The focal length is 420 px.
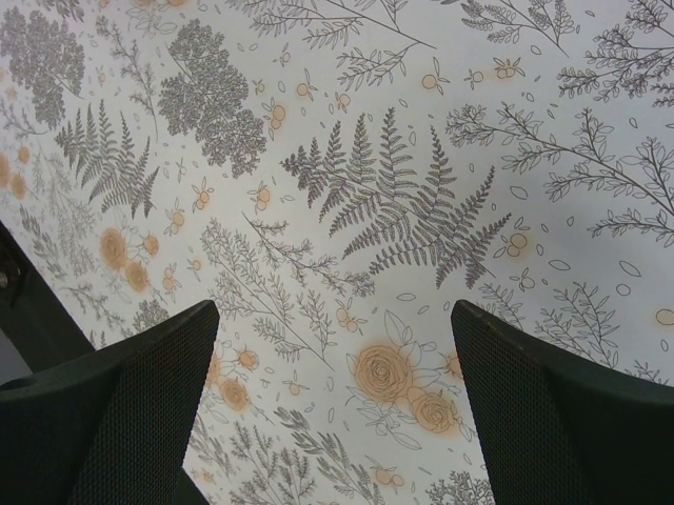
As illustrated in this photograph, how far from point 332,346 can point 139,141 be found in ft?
0.815

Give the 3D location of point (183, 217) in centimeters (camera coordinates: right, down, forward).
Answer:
(-13.1, -3.4, 35.0)

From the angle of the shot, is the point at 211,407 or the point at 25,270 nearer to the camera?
the point at 211,407

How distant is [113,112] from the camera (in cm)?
37.6

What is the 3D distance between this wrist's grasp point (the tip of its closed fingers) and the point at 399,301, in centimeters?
12.8

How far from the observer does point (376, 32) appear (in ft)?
0.831

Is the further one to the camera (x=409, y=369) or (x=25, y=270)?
(x=25, y=270)

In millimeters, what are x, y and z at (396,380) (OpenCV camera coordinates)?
(40, 83, 278)

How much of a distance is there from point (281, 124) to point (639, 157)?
214 millimetres

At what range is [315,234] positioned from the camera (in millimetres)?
293

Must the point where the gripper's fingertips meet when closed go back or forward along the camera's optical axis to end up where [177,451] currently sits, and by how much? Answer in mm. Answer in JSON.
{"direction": "back", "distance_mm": 35}

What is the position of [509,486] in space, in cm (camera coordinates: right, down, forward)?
(4.3, 5.7, 10.2)

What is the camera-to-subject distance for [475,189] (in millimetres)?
239

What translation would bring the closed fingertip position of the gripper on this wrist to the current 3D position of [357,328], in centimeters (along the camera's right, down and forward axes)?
(1.5, 3.0, 13.7)

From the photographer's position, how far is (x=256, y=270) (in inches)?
12.65

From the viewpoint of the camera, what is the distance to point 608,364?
0.219 m

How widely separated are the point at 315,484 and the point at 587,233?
0.265 m

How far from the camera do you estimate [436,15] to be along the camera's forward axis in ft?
0.774

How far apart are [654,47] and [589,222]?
85mm

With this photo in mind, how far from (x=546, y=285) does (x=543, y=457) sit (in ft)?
0.536

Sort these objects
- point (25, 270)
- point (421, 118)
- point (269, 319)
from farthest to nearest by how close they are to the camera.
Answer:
point (25, 270), point (269, 319), point (421, 118)

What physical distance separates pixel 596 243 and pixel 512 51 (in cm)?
11.2

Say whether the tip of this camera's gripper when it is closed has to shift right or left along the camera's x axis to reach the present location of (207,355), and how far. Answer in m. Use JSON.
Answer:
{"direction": "left", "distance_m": 0.042}

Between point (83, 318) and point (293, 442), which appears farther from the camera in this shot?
point (83, 318)

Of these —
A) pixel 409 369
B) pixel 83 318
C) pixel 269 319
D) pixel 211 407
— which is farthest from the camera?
pixel 83 318

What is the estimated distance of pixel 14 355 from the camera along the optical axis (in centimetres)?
52.5

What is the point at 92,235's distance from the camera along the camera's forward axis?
41.4 cm
